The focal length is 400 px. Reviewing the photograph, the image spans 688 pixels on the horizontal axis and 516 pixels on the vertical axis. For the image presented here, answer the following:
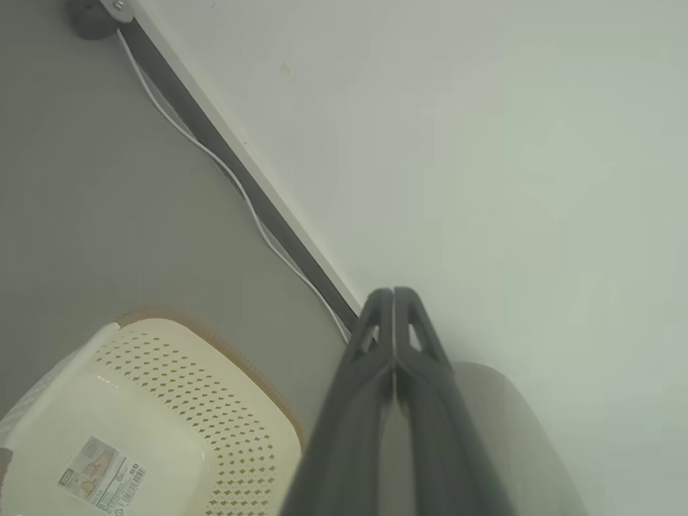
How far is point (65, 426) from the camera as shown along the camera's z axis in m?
0.436

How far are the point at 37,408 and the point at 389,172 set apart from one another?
55.2 centimetres

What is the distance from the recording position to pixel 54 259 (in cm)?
49.6

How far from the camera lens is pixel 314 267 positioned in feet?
2.805

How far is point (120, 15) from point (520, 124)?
607 mm

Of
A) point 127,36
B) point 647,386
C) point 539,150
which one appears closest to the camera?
point 539,150

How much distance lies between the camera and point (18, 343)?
0.440m

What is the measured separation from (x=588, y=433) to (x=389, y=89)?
974mm

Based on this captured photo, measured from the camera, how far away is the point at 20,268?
1.529ft

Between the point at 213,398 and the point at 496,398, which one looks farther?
the point at 496,398

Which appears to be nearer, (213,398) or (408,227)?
(213,398)

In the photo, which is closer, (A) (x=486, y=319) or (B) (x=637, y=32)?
(B) (x=637, y=32)

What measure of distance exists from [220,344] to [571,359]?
2.437ft

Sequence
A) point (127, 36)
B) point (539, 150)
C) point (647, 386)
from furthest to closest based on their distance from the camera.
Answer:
1. point (647, 386)
2. point (127, 36)
3. point (539, 150)

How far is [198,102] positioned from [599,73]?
62.1cm

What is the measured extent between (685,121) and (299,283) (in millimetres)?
713

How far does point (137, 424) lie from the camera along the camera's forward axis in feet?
1.614

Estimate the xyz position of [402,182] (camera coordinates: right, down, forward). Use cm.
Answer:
(10.4, -13.1, 69.1)

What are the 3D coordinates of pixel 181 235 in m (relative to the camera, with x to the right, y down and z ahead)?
(-0.245, -0.033, 0.651)

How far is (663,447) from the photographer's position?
2.602 ft

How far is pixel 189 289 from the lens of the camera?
62.7cm

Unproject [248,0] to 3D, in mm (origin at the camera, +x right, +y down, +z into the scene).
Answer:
(-134, -370, 597)

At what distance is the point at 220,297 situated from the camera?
0.669 metres
